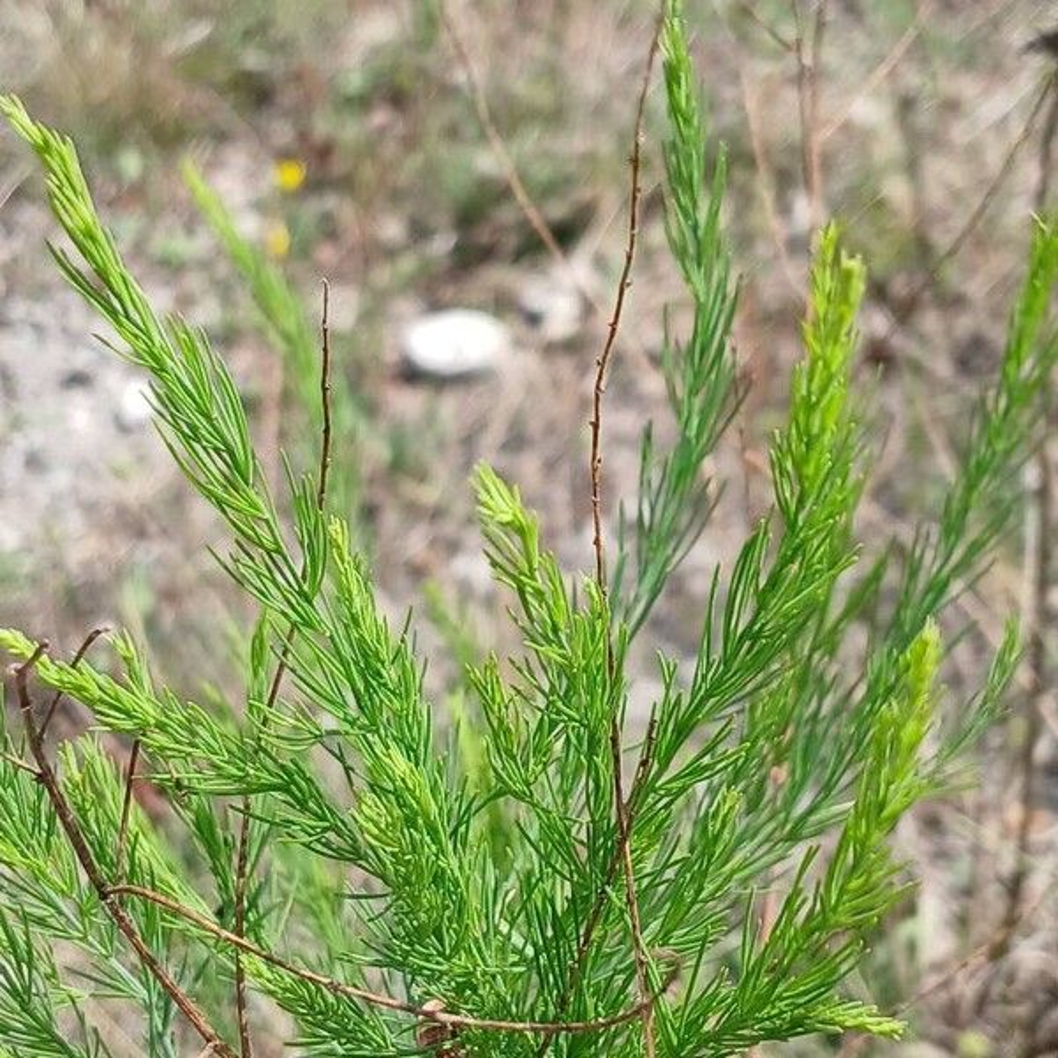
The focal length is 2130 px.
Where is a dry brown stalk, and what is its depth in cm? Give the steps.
Pixel: (272, 702)
Endpoints: (245, 1057), (325, 279)
Apparent size = √((325 − 245)² + (1057 − 279)²) = 782 px
Actual size ≈ 20.9 cm
Distance from the camera = focal length × actual size ÷ apparent size = 2130 × 20.9 ÷ 782 = 56.9 cm
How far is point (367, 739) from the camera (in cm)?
53.3
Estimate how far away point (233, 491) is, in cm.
49.9
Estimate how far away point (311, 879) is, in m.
0.671
